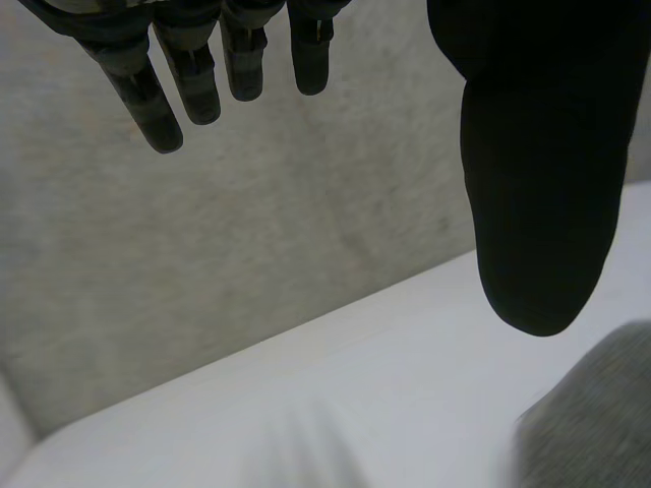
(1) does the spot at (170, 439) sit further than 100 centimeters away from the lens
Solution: no
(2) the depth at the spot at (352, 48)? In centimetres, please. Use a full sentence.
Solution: Seen from the camera, the spot at (352, 48) lies at a depth of 69.1 centimeters.
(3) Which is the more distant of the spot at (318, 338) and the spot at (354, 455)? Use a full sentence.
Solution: Between the spot at (318, 338) and the spot at (354, 455), the one lying at greater depth is the spot at (318, 338).
